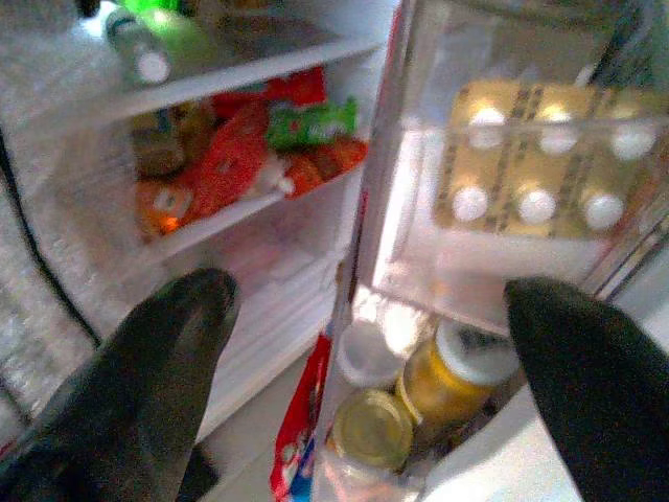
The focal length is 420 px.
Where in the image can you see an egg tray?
(538,156)

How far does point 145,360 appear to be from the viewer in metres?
0.065

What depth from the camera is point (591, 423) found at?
7.2 cm

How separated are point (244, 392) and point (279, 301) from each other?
0.616ft

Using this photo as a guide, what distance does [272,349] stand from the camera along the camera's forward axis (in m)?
0.841

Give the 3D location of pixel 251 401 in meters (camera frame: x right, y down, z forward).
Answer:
(-0.169, 0.309, 0.858)

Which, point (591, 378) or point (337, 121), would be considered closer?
point (591, 378)

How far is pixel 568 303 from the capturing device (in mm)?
81

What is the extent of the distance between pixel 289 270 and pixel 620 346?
83.5cm

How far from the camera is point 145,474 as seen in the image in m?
0.062

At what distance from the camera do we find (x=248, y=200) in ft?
2.125

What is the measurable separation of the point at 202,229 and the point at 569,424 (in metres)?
0.571

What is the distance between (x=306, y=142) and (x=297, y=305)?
1.138ft

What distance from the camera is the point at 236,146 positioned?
607 mm

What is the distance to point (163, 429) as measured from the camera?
66 millimetres

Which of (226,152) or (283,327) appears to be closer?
(226,152)

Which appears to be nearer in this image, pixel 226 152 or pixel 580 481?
pixel 580 481

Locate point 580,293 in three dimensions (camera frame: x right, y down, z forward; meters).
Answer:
(0.048, 0.009, 0.083)
